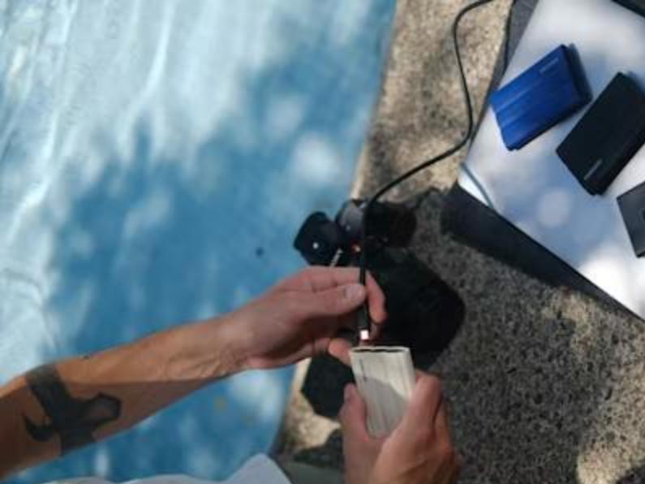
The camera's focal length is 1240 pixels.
Q1. If I drew a straight line from the small black portable ssd located at [609, 133] to the black camera located at [397, 281], how long would it be?
A1. 21 cm

Q2. Could you estimate how much farther the spot at pixel [454, 57] is from the camera than the small black portable ssd located at [609, 133]?
A2. 24 cm

Q3. How far back from the lens is the black camera located at [397, 281]?
A3. 101 cm

Q4. 200 cm: is the spot at pixel [509, 124] farther than that from the camera?
A4. no

Q5. I want to know how far the spot at pixel [246, 393] is from the camera.
A5. 137 cm

Q6. I'd like the distance from the camera to the spot at pixel [561, 161].
A6. 95 cm

